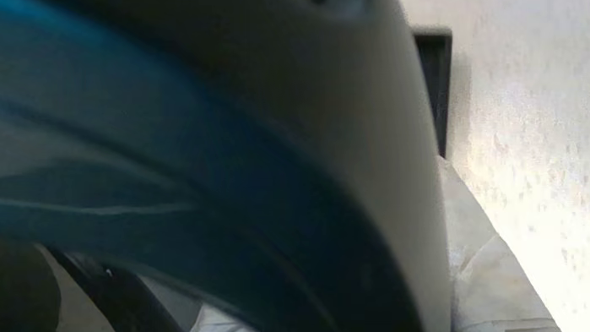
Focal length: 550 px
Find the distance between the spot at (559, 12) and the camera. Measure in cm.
Approximately 38.3 centimeters.
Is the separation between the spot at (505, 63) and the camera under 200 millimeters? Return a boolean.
False
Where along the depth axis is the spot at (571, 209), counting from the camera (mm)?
I'd estimate 291 millimeters.
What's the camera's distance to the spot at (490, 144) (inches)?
The depth is 12.8 inches.
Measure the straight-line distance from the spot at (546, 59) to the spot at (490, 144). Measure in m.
Around 0.082 meters, point to point.
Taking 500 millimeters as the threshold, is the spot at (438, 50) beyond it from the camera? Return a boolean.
False
